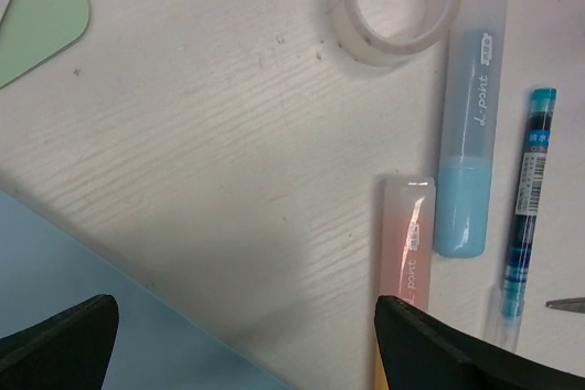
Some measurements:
If the tape roll were in the middle of the frame, which direction, right or left, would the camera turn to put the blue folder there instead?

left

If the blue stick near 468,133 and the blue folder got mixed up and traded places, where would the blue stick near 468,133 sit relative to the blue folder afterward, left or right?

left

Trimming the picture strip by strip from its bottom, does the orange stick near 402,287 survive longer than the blue folder?

yes

